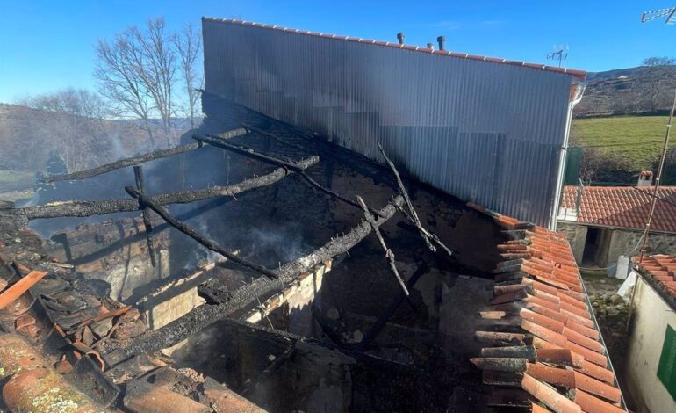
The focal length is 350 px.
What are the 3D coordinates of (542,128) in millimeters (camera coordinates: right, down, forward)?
(4103, -1555, 6949)

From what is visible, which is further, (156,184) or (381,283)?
(156,184)

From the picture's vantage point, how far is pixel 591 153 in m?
24.5

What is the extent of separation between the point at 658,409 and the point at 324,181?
8.95m

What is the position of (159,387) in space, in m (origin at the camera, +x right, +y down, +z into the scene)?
(-1.26, 1.28, 2.45)

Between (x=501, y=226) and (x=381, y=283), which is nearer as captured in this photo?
(x=501, y=226)

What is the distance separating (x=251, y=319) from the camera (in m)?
8.19

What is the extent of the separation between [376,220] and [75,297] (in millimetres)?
4650

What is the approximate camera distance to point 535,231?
6789 mm

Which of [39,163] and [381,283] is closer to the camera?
[381,283]

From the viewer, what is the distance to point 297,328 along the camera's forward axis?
361 inches

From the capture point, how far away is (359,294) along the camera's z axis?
401 inches

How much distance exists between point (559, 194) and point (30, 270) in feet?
29.4

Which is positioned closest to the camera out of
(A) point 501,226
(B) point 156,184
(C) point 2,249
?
(C) point 2,249

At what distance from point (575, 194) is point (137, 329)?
62.9ft

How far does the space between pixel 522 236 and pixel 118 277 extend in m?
11.2

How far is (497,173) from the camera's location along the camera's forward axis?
25.2 feet

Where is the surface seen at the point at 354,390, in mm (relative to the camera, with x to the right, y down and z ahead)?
(336, 3803, 7180)

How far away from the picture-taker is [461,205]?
27.4 ft

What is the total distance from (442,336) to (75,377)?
8184 mm

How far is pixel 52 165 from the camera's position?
2373cm

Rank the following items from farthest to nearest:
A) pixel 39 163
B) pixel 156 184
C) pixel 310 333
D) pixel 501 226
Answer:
pixel 39 163 → pixel 156 184 → pixel 310 333 → pixel 501 226

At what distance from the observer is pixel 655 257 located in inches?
332
